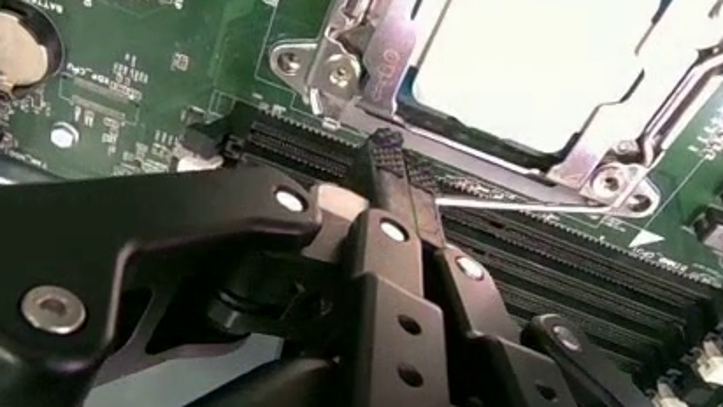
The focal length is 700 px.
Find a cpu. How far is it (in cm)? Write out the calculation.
Pixel: (534, 27)
Edge pixels: (449, 2), (629, 86)
Span in pixels = sqrt((629 - 449)**2 + (86 - 2)**2) = 199 px
Physical span ~ 4.3 cm
Distance from the camera = focal length * physical span / span in pixels = 700 * 4.3 / 199 = 15.1 cm
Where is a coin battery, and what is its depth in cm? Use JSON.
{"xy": [13, 48], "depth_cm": 17.1}
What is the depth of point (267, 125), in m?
0.17
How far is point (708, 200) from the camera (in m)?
0.17
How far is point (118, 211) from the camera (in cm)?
9.2
